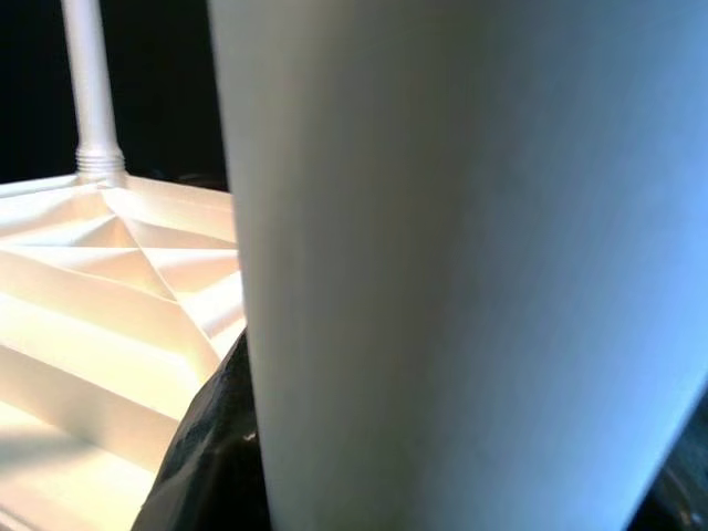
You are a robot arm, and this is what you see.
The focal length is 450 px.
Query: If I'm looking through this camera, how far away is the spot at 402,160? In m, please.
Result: Roughly 0.048 meters
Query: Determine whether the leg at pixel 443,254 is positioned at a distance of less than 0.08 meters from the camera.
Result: Yes
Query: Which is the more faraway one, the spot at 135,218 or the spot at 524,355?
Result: The spot at 135,218
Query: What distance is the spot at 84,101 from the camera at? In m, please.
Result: Roughly 0.480 meters
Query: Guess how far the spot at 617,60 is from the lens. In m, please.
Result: Roughly 0.043 meters
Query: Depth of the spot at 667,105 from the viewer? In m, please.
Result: Roughly 0.044 meters
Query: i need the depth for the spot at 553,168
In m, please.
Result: Roughly 0.047 meters
